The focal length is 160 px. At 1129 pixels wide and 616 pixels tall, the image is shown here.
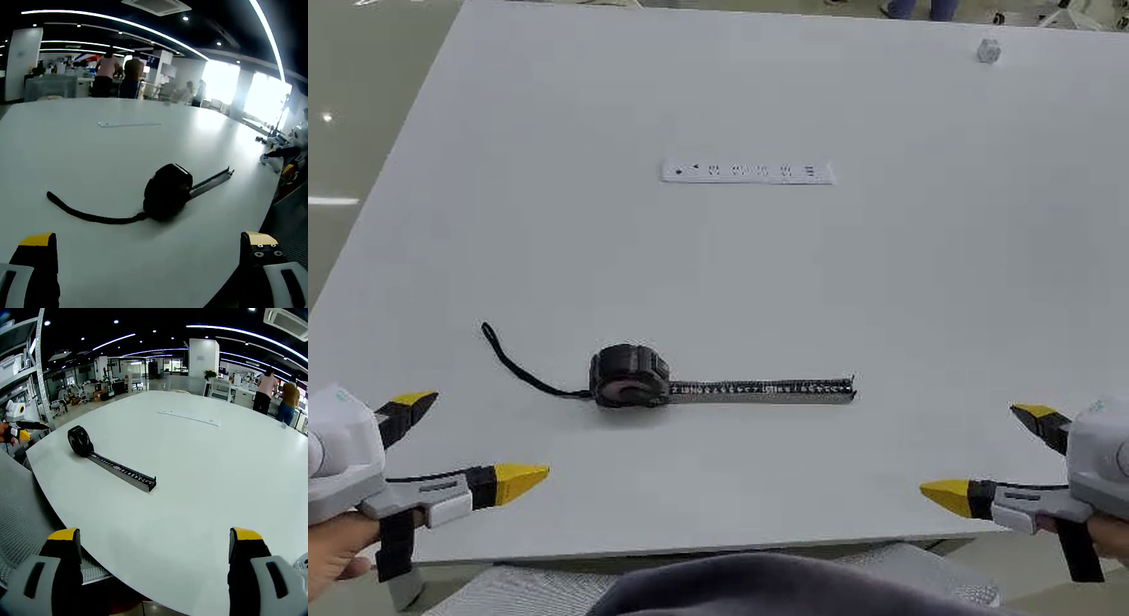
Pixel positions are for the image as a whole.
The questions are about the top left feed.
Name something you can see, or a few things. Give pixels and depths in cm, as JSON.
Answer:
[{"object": "blade", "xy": [211, 182], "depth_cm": 37.5}, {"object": "case", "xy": [168, 190], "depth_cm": 22.9}]

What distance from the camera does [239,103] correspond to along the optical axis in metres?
4.366

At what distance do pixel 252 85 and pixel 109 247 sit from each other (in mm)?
5436

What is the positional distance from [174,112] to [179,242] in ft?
3.367

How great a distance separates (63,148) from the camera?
37.5 centimetres

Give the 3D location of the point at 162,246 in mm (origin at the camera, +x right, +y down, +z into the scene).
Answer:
(12, 138, 204)

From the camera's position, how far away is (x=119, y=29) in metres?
3.804

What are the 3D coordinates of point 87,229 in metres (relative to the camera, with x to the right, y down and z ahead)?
(-0.100, 0.112, 0.200)

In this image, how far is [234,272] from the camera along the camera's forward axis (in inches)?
6.59

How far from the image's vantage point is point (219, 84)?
15.796 ft

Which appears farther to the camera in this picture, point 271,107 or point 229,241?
point 271,107

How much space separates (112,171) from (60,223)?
0.563 feet

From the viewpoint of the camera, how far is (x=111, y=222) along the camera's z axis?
21.9 cm

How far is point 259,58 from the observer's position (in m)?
3.299

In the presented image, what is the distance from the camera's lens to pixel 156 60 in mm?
3609

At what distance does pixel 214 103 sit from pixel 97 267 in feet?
18.048

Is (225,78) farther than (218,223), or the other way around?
(225,78)

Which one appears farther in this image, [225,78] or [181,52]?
[181,52]
